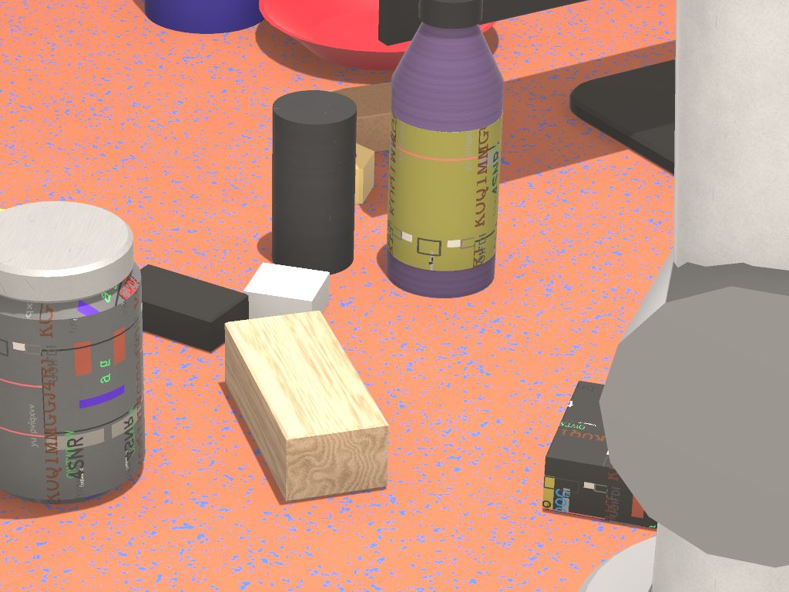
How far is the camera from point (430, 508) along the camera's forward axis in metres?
1.071

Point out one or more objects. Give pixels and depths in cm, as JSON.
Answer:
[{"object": "bottle", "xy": [444, 156], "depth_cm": 120.1}]

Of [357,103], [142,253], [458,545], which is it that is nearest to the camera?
[458,545]

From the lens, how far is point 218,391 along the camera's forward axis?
115.3cm

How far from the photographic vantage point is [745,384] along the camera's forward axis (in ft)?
2.741

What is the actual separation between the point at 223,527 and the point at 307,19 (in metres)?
0.544

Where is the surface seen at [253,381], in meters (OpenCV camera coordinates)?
(-0.061, 0.037, 1.102)

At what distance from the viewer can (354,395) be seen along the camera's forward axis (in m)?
1.088

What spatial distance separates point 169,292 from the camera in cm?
119.7

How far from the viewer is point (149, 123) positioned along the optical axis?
1409 millimetres

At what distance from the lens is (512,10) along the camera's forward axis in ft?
4.210

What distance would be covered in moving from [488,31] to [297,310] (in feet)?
1.286

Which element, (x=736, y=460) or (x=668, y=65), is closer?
(x=736, y=460)

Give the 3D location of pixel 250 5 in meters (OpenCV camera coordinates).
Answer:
(-0.087, -0.175, 1.530)

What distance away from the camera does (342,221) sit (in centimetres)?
124.6

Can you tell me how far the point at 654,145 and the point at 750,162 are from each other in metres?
0.560

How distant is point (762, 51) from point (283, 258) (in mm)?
490

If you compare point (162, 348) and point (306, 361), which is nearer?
point (306, 361)
